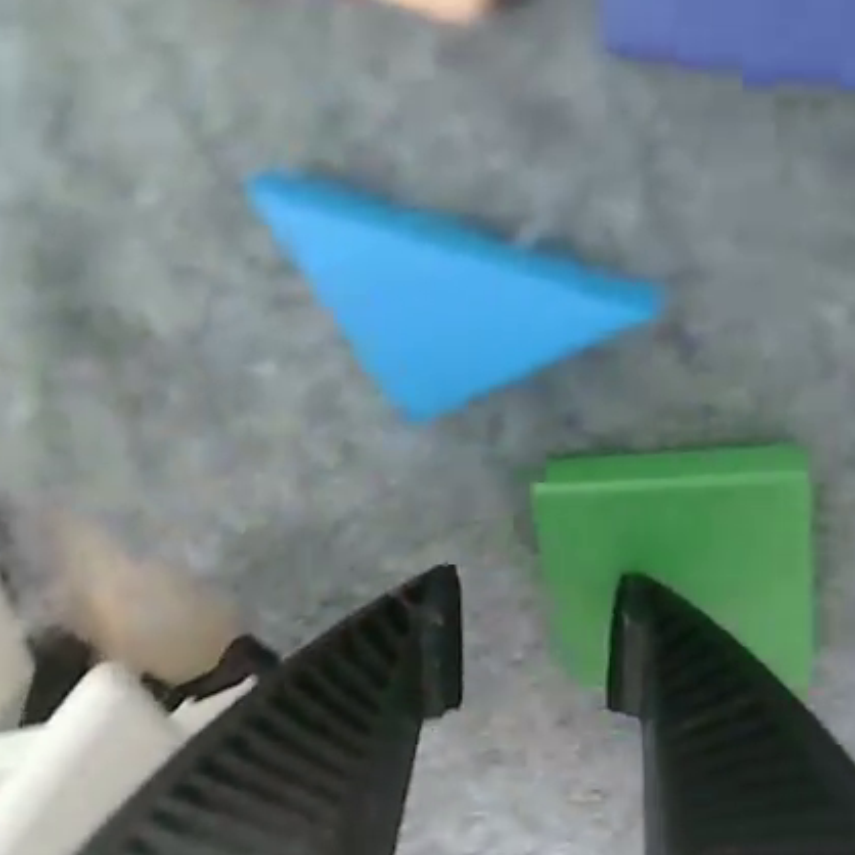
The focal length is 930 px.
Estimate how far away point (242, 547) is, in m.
0.138
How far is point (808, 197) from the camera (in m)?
0.101
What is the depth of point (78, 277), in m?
0.121
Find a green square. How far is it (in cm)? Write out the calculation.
Location: (682, 543)
Edges: (545, 577), (814, 570)
Apparent span = √((814 - 545)² + (577 - 570)²) = 269 px
Physical span ≈ 3.5 cm
Distance = focal length · physical span / apparent span = 930 · 3.5 / 269 = 12.1 cm
